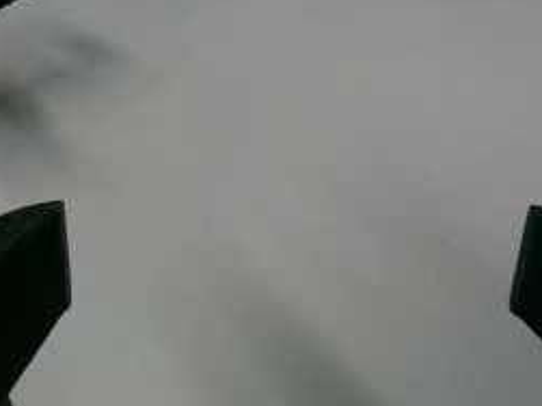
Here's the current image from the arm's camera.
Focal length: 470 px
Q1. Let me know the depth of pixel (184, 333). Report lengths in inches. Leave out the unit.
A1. 7.4

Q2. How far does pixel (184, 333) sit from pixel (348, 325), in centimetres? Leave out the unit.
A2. 6.4

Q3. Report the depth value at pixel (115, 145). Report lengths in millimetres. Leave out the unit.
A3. 278

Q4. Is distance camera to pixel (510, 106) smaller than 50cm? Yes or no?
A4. yes

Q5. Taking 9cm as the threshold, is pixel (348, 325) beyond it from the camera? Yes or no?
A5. yes

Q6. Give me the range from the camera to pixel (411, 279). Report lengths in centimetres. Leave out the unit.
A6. 17.7

